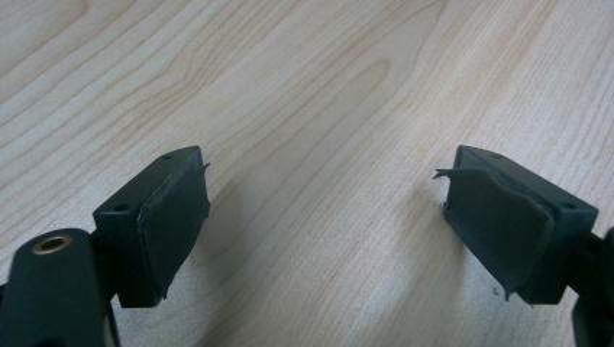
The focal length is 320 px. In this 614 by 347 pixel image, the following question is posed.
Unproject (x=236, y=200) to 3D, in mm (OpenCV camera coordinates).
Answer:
(-24, 9, 107)

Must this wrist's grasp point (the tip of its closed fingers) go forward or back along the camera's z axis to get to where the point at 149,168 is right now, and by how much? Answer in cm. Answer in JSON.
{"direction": "back", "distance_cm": 2.8}

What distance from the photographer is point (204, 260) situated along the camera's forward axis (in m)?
0.10

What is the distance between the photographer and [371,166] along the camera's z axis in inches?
4.39

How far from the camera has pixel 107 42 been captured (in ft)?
0.44

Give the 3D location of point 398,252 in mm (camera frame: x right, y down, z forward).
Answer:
(29, 25, 100)

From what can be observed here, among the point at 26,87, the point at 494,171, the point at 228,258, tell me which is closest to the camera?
the point at 494,171

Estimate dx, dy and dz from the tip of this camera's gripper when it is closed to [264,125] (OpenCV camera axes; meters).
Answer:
(-0.021, -0.014, 0.010)

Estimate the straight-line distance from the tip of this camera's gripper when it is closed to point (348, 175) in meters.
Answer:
0.01

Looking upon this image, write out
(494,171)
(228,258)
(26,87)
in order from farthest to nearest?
1. (26,87)
2. (228,258)
3. (494,171)

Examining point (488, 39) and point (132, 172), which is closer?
point (132, 172)

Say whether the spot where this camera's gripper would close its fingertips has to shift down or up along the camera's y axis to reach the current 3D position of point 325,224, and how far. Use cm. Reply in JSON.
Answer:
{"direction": "down", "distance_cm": 2.1}

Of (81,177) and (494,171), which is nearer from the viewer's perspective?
(494,171)

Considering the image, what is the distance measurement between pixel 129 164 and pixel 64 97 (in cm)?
4.3

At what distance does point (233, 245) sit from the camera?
10.1 cm

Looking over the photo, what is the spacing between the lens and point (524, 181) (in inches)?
2.78

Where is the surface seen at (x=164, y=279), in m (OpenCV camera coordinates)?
(-0.032, 0.024, 0.070)

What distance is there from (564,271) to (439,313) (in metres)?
0.04

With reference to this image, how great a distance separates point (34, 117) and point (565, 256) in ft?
0.56

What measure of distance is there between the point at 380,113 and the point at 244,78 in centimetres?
5.6

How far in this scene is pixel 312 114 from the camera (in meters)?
0.12

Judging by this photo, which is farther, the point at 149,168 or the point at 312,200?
the point at 312,200

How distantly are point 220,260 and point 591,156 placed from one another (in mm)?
135

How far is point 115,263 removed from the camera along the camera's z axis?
6.5 cm

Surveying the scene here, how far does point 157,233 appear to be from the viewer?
0.223 ft

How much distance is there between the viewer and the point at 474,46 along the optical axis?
0.437 feet

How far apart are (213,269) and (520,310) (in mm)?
94
